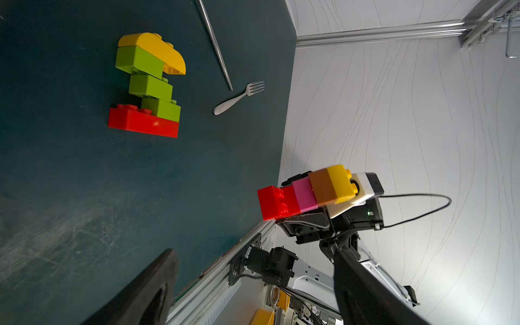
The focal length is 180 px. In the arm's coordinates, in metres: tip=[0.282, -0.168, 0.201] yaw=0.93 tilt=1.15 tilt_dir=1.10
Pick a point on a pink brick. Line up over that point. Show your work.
Pink brick: pixel (307, 204)
Going straight down, the gripper lands at: (71, 186)
Gap right in the image: about 0.123 m
Gap up in the image: about -0.037 m
Image right, in the arm's axes = (cos(yaw), sin(yaw)) = (cos(0.93), sin(0.93)) = (0.598, 0.802)
Image up, in the arm's axes = (-sin(yaw), cos(yaw)) = (-0.802, 0.598)
Move = gap right * image right + gap up * image up = 0.123 * (0.598, 0.802) + (-0.037) * (-0.802, 0.598) = (0.103, 0.077) m
Goal = tip + move = (0.282, -0.168) + (0.103, 0.077) = (0.385, -0.091) m
Distance to move = sqrt(0.103^2 + 0.077^2) = 0.129 m
Lined up already (within 0.02 m)? 0.129 >= 0.02, so no
